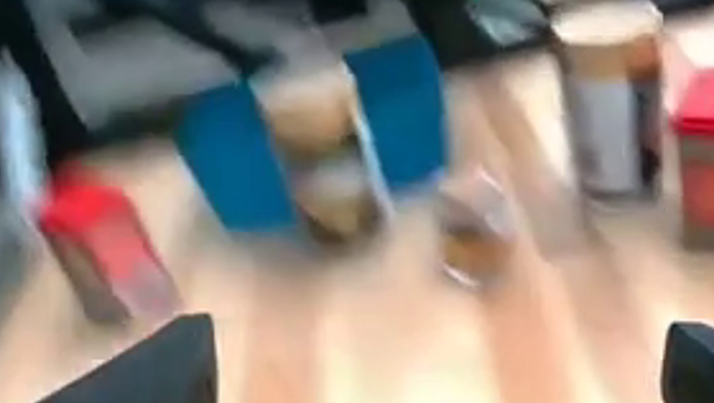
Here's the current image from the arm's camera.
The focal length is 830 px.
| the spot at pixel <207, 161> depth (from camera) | 57.5 centimetres |
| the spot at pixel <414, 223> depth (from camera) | 54.7 centimetres |
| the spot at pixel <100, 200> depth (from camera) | 51.3 centimetres |
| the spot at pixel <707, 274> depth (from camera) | 43.4 centimetres |
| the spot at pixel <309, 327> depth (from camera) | 48.2 centimetres |
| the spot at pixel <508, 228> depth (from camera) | 51.7 centimetres |
